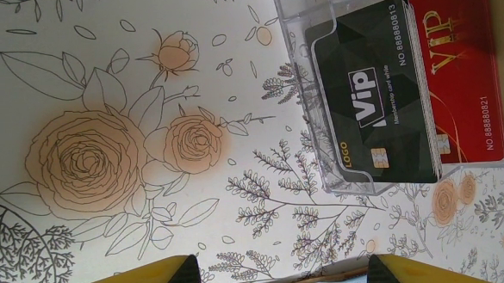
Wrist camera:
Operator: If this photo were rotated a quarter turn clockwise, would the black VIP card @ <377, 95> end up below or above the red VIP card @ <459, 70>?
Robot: Above.
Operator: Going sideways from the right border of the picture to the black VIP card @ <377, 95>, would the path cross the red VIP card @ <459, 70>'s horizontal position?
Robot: Yes.
